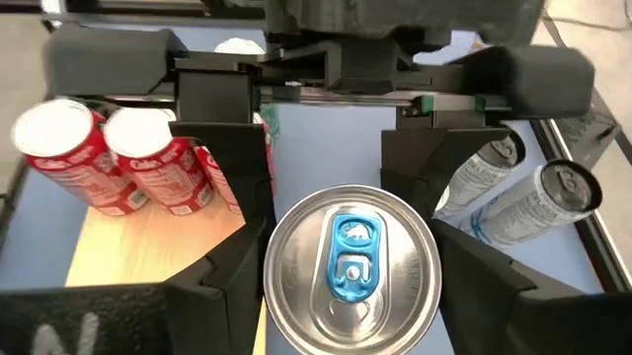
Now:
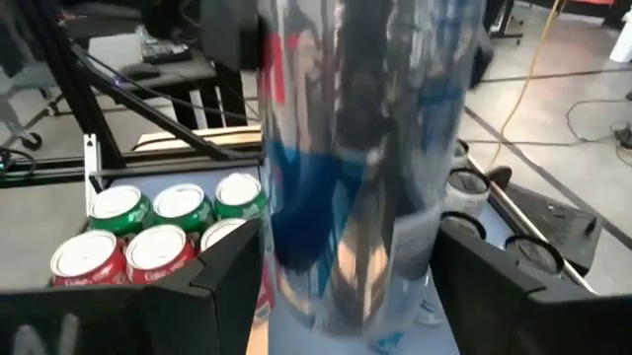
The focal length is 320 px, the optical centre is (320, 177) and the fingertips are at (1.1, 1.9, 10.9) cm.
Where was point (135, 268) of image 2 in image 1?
[120, 154]
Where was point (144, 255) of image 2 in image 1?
[128, 139]
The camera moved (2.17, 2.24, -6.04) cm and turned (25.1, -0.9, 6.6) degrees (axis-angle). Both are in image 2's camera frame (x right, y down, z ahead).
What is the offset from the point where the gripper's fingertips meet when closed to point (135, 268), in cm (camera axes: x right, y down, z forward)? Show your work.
Same point in image 1: (120, 154)
Lens distortion: small
Without the rotation = (120, 154) rotated by (-25.1, 0.9, -6.6) degrees = (117, 325)
Parallax in y = 325 - 268 = 57 px
Pixels from centre = 325 - 177 = 148 px
Depth = (focal length × move down - pixels from centre × move ahead) / parallax = (320 × 2.24 - 148 × (-6.04)) / 57 = (716.8 - (-893.92)) / 57 = 1610.72 / 57 = 28.3 cm
Right of the camera ≈ -16.6 cm
Down from the camera ≈ 8.1 cm
From the fingertips = (right, down, depth) - fingertips = (-16.6, 8.1, 28.3) - (1.1, 1.9, 10.9) = (-17.7, 6.2, 17.4) cm
Between the fingers? no
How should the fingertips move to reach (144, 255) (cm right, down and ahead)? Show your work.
Same point in image 1: (128, 139)
Lens distortion: small
Without the rotation = (128, 139) rotated by (-25.1, 0.9, -6.6) degrees = (128, 306)
Parallax in y = 306 - 255 = 51 px
Pixels from centre = 306 - 177 = 129 px
Depth = (focal length × move down - pixels from centre × move ahead) / parallax = (320 × 2.24 - 129 × (-6.04)) / 51 = (716.8 - (-779.16)) / 51 = 1495.96 / 51 = 29.3 cm
Right of the camera ≈ -16.3 cm
Down from the camera ≈ 7.3 cm
From the fingertips = (right, down, depth) - fingertips = (-16.3, 7.3, 29.3) - (1.1, 1.9, 10.9) = (-17.4, 5.4, 18.4) cm
Between the fingers? no
